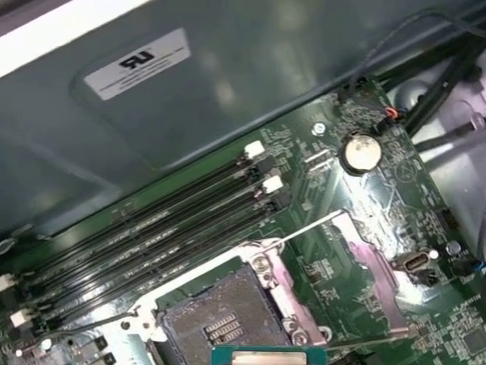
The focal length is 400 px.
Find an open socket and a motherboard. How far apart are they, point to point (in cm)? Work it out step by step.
Open socket: at (223, 318), depth ≈ 21.7 cm
Motherboard: at (466, 337), depth ≈ 22.0 cm
Gap across the image ≈ 13.7 cm
Depth gap = 22.0 − 21.7 = 0.3 cm
Straight-line distance = √(gap across the image² + depth gap²) = √(13.7² + 0.3²) = 13.7 cm
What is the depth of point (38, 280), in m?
0.21
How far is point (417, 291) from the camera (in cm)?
22.1
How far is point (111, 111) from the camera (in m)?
0.13
